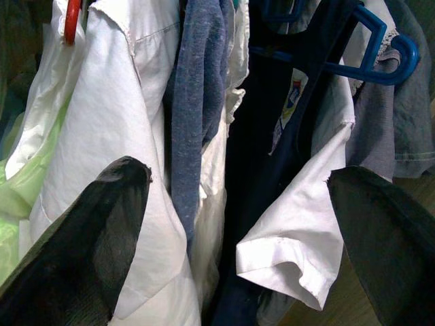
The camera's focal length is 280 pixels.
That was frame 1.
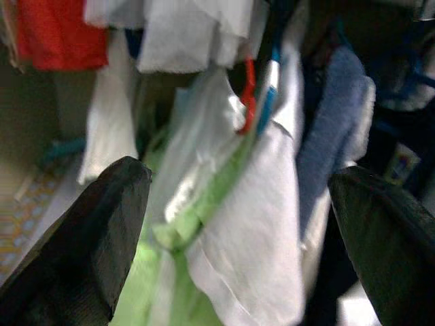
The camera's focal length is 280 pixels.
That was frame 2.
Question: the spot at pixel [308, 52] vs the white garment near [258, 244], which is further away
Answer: The spot at pixel [308, 52].

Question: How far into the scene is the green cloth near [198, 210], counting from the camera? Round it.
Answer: 11 inches.

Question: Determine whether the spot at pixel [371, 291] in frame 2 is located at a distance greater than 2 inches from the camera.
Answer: Yes.

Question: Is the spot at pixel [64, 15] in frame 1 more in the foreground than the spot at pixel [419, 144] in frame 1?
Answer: Yes.

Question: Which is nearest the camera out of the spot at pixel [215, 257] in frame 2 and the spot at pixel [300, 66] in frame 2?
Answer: The spot at pixel [215, 257] in frame 2.

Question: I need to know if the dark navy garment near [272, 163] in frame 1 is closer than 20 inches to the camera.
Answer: Yes.

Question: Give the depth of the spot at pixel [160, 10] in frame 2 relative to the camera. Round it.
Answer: 8 inches.

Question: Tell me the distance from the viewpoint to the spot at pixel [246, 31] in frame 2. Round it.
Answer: 10 inches.

